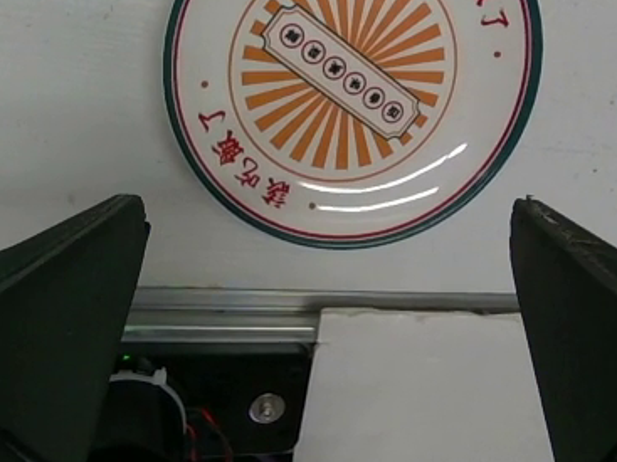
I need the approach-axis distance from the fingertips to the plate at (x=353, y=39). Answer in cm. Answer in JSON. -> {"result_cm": 15.2}
